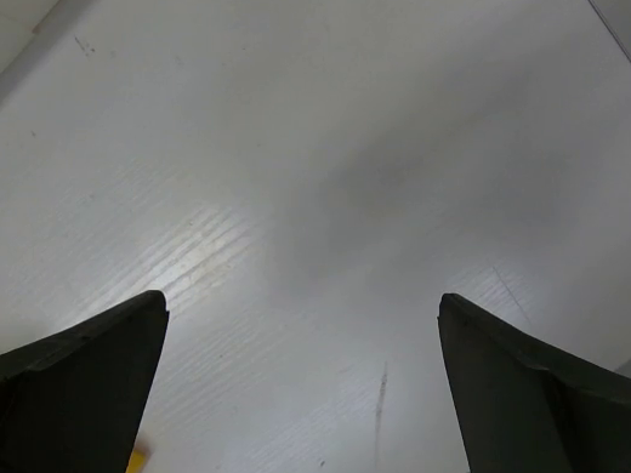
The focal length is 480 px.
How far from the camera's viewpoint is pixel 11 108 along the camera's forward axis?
0.267 metres

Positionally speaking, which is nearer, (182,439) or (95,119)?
(95,119)

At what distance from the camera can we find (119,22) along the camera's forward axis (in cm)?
26.1

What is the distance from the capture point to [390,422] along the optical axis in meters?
0.284

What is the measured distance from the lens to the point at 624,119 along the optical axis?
0.264m

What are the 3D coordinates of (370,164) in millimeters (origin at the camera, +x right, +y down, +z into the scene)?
(31, -40, 268)

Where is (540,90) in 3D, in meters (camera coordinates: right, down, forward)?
(0.125, -0.081, 0.262)

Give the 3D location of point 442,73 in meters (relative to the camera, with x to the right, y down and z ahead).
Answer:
(0.070, -0.090, 0.262)

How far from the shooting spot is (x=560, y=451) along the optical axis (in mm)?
74

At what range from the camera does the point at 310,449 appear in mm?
287

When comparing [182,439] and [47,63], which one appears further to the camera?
[182,439]

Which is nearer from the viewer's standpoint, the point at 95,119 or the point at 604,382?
the point at 604,382

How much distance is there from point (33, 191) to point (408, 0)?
0.773ft

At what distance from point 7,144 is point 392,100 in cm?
21.8

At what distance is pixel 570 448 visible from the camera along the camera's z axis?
0.232 ft

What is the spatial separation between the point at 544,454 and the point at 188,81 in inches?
9.73

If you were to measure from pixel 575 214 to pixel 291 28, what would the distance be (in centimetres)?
19.1

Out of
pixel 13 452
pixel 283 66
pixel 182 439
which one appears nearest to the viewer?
pixel 13 452

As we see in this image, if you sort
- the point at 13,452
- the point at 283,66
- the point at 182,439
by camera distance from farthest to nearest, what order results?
the point at 182,439 → the point at 283,66 → the point at 13,452

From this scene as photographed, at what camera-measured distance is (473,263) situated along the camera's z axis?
0.897 feet

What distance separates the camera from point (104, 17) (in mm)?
261

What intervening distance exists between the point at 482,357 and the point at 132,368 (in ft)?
0.292

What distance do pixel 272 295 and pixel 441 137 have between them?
131 mm
